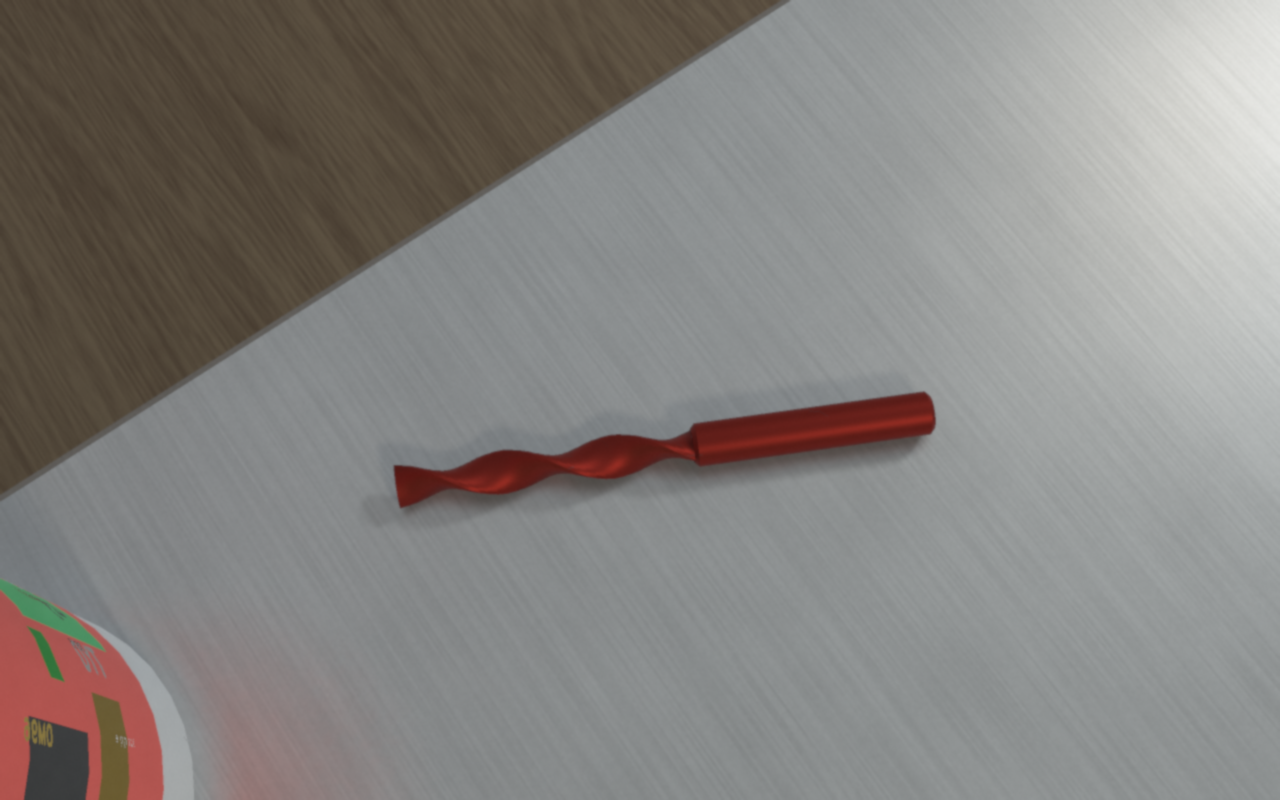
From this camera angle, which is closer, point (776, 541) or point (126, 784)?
point (126, 784)

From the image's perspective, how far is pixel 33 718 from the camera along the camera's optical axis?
17.2 centimetres

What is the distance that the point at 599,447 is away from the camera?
240 millimetres

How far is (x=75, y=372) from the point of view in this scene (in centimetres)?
98.8

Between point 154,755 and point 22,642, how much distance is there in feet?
0.14

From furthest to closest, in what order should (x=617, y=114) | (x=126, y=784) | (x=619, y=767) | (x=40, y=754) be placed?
(x=617, y=114), (x=619, y=767), (x=126, y=784), (x=40, y=754)

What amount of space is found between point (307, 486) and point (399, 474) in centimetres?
1.7

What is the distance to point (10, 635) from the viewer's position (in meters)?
0.17

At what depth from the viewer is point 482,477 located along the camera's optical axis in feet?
0.78

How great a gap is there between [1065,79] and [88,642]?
186 millimetres

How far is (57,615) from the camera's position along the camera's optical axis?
0.671 feet

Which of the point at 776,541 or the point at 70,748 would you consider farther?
the point at 776,541

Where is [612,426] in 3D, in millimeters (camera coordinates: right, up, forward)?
(-5, -4, 247)

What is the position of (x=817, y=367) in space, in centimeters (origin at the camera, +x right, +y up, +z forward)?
(3.0, 0.5, 24.9)

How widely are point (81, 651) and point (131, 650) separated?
3.5 cm

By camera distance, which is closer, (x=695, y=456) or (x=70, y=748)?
(x=70, y=748)

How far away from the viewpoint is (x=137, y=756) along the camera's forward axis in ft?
0.67

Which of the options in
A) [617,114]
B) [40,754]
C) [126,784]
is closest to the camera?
[40,754]

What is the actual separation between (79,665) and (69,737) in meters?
0.01

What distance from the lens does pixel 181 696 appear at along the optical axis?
0.766 feet

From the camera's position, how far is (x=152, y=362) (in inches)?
38.94

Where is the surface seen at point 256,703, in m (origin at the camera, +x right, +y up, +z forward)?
(-0.060, -0.047, 0.233)

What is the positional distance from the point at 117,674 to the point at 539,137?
2.810 ft
